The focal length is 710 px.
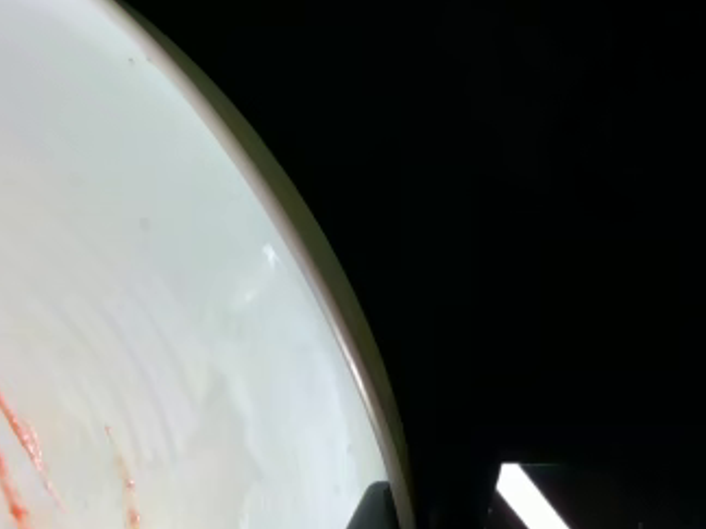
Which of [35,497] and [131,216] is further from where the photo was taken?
[35,497]

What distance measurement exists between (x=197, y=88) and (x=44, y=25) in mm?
21

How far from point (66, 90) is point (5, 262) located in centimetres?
2.8

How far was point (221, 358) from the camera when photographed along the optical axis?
9.7 centimetres

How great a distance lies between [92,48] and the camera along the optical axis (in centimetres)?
9.0

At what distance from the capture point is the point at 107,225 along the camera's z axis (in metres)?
0.096

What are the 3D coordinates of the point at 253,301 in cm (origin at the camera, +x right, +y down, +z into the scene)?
(-1.3, 0.5, 9.3)

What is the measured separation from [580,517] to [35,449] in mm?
86

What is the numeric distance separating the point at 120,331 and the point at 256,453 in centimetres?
2.6

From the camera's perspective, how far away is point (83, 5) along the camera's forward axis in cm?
8.9

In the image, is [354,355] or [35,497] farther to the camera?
[35,497]

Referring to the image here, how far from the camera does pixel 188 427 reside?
0.336ft

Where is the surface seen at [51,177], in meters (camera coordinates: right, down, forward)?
(-0.040, -0.012, 0.097)

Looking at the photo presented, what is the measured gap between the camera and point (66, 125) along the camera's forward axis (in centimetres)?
9.4

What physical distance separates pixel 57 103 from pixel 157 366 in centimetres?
3.7

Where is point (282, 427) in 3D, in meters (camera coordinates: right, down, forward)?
(-0.010, 0.023, 0.098)

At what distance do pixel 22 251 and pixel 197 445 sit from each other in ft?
0.121

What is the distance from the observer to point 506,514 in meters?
0.111

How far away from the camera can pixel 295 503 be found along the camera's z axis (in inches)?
4.07

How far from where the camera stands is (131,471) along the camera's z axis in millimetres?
108
